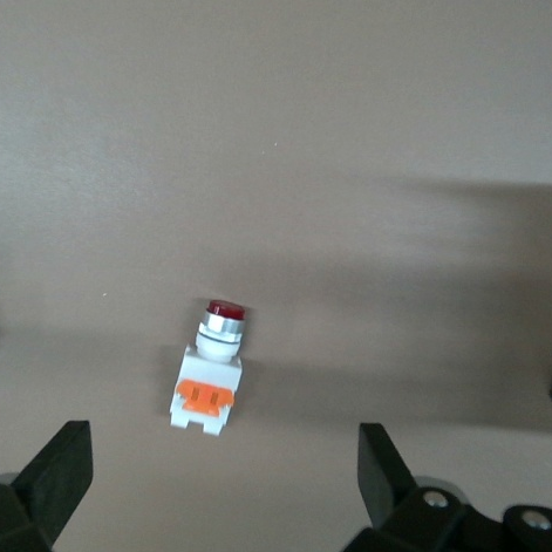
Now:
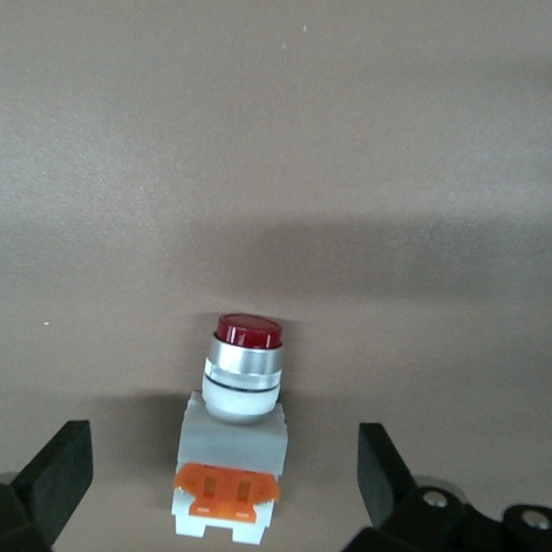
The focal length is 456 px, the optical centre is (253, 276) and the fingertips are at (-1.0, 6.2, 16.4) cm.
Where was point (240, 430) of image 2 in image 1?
[215, 363]
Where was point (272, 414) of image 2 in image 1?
[234, 357]
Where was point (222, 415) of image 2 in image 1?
[206, 354]
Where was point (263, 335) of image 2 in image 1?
[234, 312]
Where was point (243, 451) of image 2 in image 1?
[216, 375]
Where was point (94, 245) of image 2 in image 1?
[138, 251]
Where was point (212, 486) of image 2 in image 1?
[197, 394]
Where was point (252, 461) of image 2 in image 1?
[220, 380]
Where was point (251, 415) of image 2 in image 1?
[222, 355]
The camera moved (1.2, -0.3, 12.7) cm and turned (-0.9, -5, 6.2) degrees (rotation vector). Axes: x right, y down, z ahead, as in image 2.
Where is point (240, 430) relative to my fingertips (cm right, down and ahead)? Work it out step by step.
Same point in image 1: (215, 363)
Lens distortion: small
Corrected for the turn = (215, 363) rotated by (0.9, 5, -6.2) degrees = (264, 357)
Shift in y = 357 − 430 = -73 px
Pixels from centre = 357 − 276 = 81 px
Depth = (focal length × move down − pixels from centre × move ahead) / shift = (456 × (-0.3) − 81 × 12.7) / (-73) = (-136.8 − 1028.7) / (-73) = -1165.5 / (-73) = 16.0 cm
Right of the camera = (x − centre x) × depth / focal length = (240 − 253) × 16.0 / 456 = -0.5 cm
Down from the camera = (y − centre y) × depth / focal length = (430 − 276) × 16.0 / 456 = 5.4 cm
Offset = (right, down, depth) − fingertips = (-0.5, 5.4, 16.0) − (-1.0, 6.2, 16.4) = (0.5, -0.8, -0.4) cm
Between the fingers? yes
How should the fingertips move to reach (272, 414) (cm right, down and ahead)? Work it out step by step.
Same point in image 1: (234, 357)
Lens distortion: small
Corrected for the turn = (234, 357) rotated by (0.9, 5, -6.2) degrees = (282, 349)
Shift in y = 349 − 414 = -65 px
Pixels from centre = 349 − 276 = 73 px
Depth = (focal length × move down − pixels from centre × move ahead) / shift = (456 × (-0.3) − 73 × 12.7) / (-65) = (-136.8 − 927.1) / (-65) = -1063.9 / (-65) = 16.4 cm
Right of the camera = (x − centre x) × depth / focal length = (272 − 253) × 16.4 / 456 = 0.7 cm
Down from the camera = (y − centre y) × depth / focal length = (414 − 276) × 16.4 / 456 = 5.0 cm
Offset = (right, down, depth) − fingertips = (0.7, 5.0, 16.4) − (-1.0, 6.2, 16.4) = (1.7, -1.2, 0.0) cm
Between the fingers? maybe
